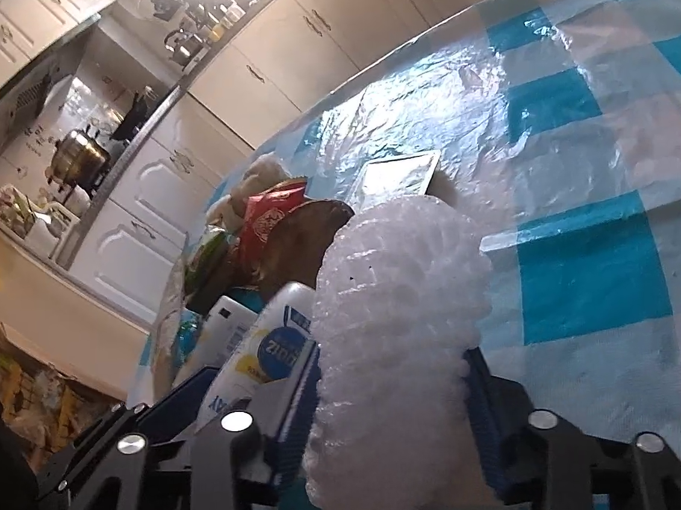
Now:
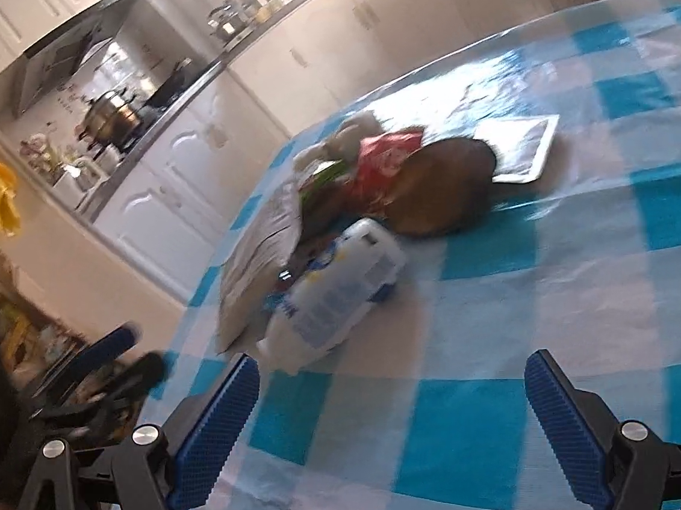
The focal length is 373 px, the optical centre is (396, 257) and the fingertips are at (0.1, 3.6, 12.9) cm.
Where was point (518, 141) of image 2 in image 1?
[394, 190]
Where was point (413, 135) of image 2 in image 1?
[294, 189]
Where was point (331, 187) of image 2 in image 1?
[223, 254]
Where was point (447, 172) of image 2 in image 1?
[307, 247]
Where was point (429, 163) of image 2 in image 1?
[287, 233]
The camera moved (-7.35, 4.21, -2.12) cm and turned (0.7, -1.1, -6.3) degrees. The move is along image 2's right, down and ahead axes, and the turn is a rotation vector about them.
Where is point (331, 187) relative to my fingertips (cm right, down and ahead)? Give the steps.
Match in image 1: (223, 254)
Lens distortion: too large to triangulate
Depth by eye ≈ 26.8 cm
Right of the camera = (x - centre x) · depth / focal length = (331 - 396) · 26.8 / 373 = -4.7 cm
Down from the camera = (y - centre y) · depth / focal length = (187 - 257) · 26.8 / 373 = -5.0 cm
Offset = (right, down, depth) - fingertips = (-4.7, -5.0, 26.8) - (0.1, 3.6, 12.9) = (-4.8, -8.6, 13.9) cm
Would the fingertips close on that exact spot? no
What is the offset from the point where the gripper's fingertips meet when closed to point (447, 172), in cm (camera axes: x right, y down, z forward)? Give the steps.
Match in image 1: (307, 247)
Lens distortion: small
With the camera's turn undone = (307, 247) rotated by (-0.7, 1.1, 6.3) degrees = (316, 242)
Parallax in x = 316 - 447 = -131 px
Pixels from centre = 316 - 396 = -80 px
Depth = (focal length · move right - pixels from centre · move ahead) / parallax = (373 · (-7.35) - (-80) · (-2.12)) / (-131) = (-2741.55 - 169.6) / (-131) = -2911.15 / (-131) = 22.2 cm
Right of the camera ≈ 3.1 cm
Down from the camera ≈ -5.2 cm
Offset = (right, down, depth) - fingertips = (3.1, -5.2, 22.2) - (0.1, 3.6, 12.9) = (3.0, -8.8, 9.3) cm
Would the fingertips close on that exact spot? no
